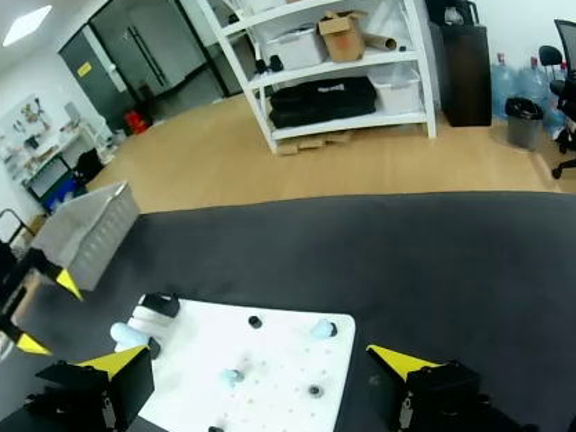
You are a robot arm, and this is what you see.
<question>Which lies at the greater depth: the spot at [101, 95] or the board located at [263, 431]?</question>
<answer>The more distant is the spot at [101, 95].</answer>
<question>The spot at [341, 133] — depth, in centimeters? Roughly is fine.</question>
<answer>The depth is 197 centimeters.</answer>
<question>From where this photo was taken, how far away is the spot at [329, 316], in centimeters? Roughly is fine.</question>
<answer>27 centimeters, roughly.</answer>
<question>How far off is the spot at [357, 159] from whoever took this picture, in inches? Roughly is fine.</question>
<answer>It's about 69 inches away.</answer>
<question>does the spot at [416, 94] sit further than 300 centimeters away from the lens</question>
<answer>No</answer>
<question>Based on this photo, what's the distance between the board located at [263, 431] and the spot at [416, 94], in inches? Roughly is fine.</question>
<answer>Just about 74 inches.</answer>
